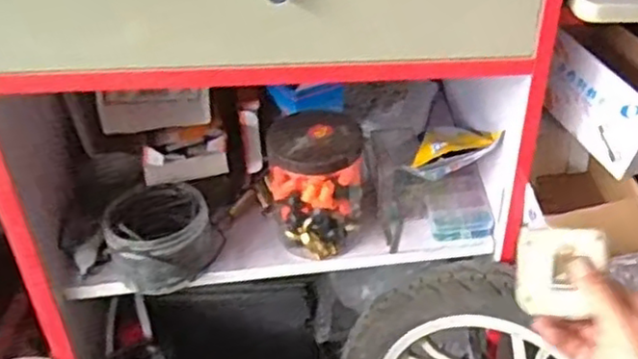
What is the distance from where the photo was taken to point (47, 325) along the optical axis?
0.691 m

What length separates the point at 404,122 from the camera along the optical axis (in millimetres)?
834

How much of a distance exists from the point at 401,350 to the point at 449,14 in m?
0.366

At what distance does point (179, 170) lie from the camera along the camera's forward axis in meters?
0.681

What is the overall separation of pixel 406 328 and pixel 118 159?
33.2cm

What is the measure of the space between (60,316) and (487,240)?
15.41 inches

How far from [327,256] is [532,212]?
7.99 inches

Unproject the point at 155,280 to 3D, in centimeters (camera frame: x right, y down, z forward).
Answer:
(-13.3, 8.6, 66.0)

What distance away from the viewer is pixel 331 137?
63.8 cm

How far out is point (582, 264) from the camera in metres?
0.469

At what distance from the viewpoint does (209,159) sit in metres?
0.685

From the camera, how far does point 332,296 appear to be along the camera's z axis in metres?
0.860

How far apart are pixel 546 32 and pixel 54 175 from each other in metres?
0.444

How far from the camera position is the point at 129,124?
67.4cm

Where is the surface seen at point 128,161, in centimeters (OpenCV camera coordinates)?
(-17.8, -2.1, 74.5)

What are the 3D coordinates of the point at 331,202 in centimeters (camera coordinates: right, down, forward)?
(1.6, 2.0, 64.4)

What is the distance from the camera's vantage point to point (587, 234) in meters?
0.475
